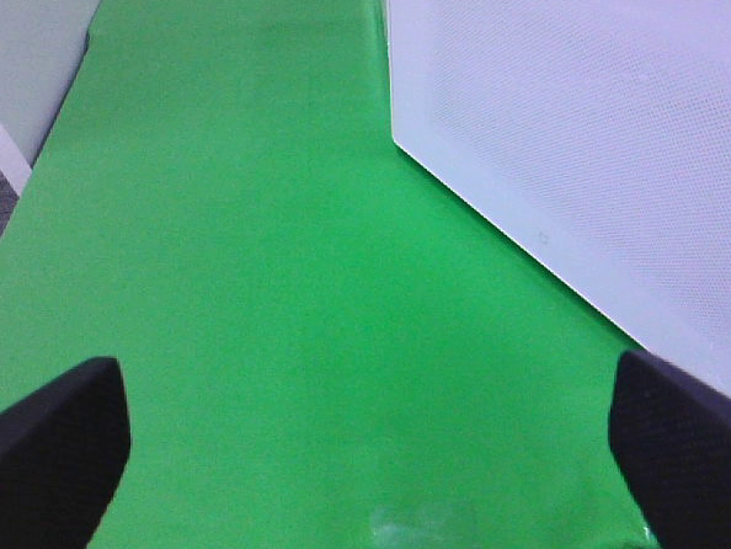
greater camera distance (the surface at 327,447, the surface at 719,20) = The surface at 327,447.
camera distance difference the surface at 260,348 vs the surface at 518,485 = 7 cm.
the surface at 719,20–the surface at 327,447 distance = 30 cm.
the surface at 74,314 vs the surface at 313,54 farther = The surface at 313,54.
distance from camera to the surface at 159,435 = 40 cm.
